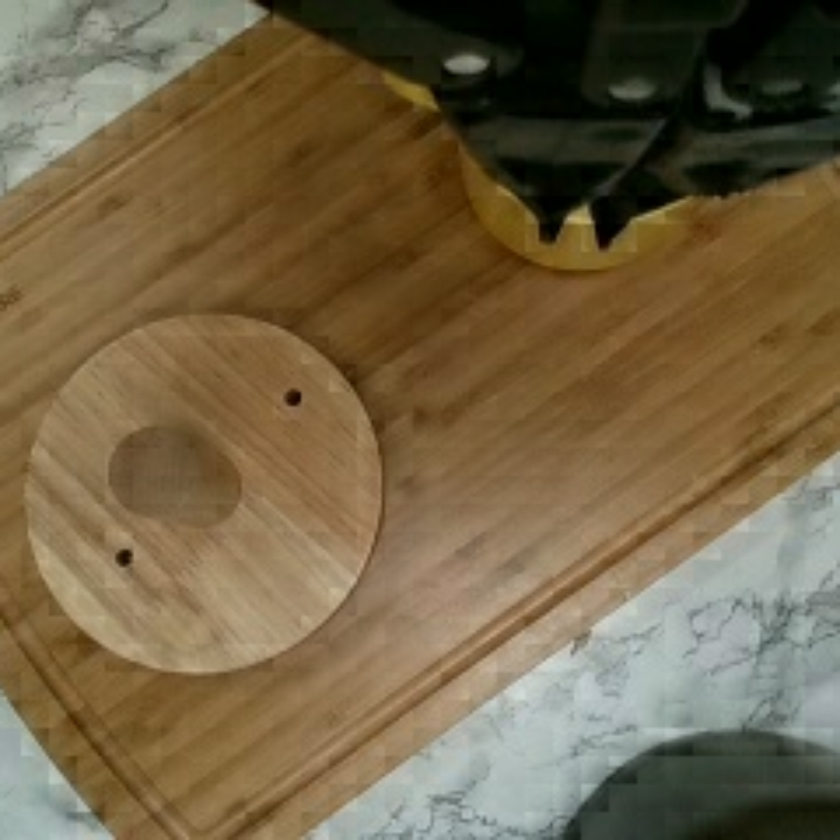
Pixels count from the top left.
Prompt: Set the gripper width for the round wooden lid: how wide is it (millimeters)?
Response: approximately 140 mm

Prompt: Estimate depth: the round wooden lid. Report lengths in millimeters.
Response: approximately 377 mm

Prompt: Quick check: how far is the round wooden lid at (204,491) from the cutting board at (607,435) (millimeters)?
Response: approximately 170 mm

